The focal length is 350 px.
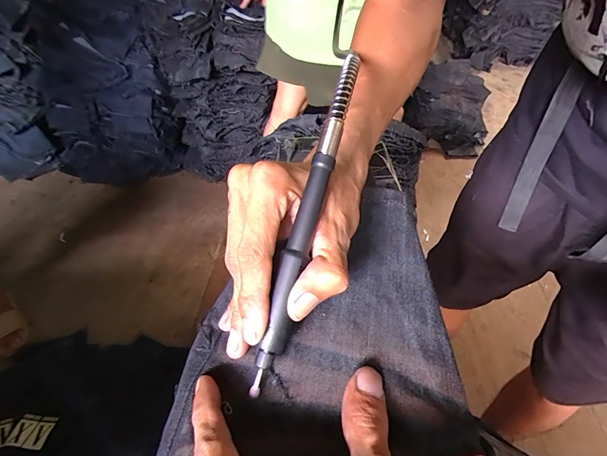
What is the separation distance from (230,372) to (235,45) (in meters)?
1.252

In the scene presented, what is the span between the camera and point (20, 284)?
1287 millimetres

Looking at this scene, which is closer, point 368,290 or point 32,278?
point 368,290

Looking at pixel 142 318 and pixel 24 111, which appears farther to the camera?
pixel 24 111

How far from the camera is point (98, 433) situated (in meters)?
0.869

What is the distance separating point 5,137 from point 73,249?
2.701 feet

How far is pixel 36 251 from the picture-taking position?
4.660 feet

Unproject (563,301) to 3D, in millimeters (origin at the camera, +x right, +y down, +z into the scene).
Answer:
(406, 114, 544)

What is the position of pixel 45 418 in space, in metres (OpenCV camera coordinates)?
(-0.661, 0.487, 0.894)

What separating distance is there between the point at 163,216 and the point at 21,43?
1118 mm

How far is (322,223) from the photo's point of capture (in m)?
0.216

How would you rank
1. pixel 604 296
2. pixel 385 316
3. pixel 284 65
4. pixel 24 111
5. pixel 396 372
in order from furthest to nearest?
pixel 24 111, pixel 284 65, pixel 604 296, pixel 385 316, pixel 396 372

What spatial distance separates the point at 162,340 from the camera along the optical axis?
116.4cm

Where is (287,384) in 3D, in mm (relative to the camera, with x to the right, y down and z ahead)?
(-10, 93, 207)

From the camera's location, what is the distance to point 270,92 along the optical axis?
4.749 feet

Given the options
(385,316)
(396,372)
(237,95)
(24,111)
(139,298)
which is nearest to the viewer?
(396,372)

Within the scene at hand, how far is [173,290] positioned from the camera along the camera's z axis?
1317 millimetres

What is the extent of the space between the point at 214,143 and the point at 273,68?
0.473 meters

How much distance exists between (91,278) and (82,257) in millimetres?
139

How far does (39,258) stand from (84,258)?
166mm

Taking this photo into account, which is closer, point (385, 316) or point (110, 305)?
point (385, 316)

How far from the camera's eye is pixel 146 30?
1.361m

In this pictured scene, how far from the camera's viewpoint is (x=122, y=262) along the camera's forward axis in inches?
55.96
